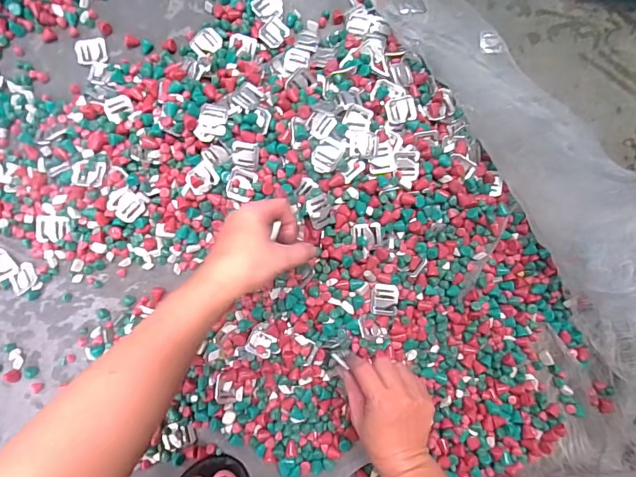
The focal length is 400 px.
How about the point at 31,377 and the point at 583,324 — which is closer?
the point at 31,377

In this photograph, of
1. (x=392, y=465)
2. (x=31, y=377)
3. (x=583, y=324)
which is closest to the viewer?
(x=392, y=465)

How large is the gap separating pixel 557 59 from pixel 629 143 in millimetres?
147

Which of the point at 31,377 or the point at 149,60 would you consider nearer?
the point at 31,377

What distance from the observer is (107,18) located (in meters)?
0.509

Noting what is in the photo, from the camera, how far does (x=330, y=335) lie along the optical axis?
1.465 feet

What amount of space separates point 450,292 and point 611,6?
0.461m

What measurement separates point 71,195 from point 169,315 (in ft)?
0.863

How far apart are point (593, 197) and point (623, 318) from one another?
0.146 metres

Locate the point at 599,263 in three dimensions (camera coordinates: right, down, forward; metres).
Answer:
(0.300, 0.027, 0.424)

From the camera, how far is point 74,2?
0.503 m

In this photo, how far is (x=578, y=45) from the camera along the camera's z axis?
0.543 m

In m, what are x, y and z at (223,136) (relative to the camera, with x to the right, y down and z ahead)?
(-0.108, -0.116, 0.453)

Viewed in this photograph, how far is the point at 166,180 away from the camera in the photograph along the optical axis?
0.462 meters

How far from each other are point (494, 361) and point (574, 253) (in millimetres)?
157

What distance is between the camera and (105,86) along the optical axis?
0.490 meters

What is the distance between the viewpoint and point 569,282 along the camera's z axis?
1.526ft

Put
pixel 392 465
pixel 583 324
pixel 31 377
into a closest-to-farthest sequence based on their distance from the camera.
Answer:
pixel 392 465 < pixel 31 377 < pixel 583 324

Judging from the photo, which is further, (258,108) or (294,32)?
(294,32)

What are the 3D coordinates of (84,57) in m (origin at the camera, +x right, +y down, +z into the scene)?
(-0.289, -0.224, 0.495)

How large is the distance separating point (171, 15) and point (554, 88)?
20.25 inches

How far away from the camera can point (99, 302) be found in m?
0.468

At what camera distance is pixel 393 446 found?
0.376m
